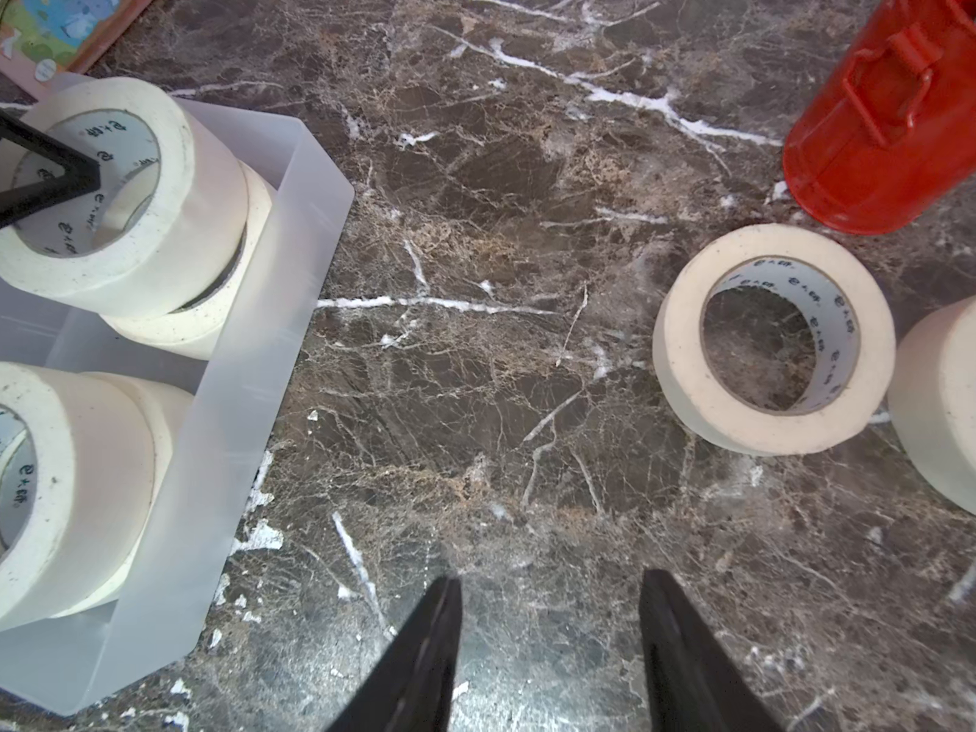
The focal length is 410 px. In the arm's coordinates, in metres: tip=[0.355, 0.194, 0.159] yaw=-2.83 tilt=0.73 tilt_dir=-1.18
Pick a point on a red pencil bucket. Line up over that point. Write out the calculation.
Red pencil bucket: pixel (930, 97)
Spot straight below the gripper: (560, 533)
Offset right in the image ≈ 0.160 m
Offset up in the image ≈ 0.174 m
Image right, in the arm's axes = (cos(yaw), sin(yaw)) = (cos(-2.83), sin(-2.83)) = (-0.952, -0.307)
Image up, in the arm's axes = (-sin(yaw), cos(yaw)) = (0.307, -0.952)
Move = offset right × image right + offset up × image up = 0.160 × (-0.952, -0.307) + 0.174 × (0.307, -0.952) = (-0.099, -0.215) m
Goal = tip + move = (0.355, 0.194) + (-0.099, -0.215) = (0.256, -0.021) m
Length of the move = √((-0.099)² + (-0.215)²) = 0.237 m
Lined up already (within 0.02 m)? 0.237 ≥ 0.02, so no
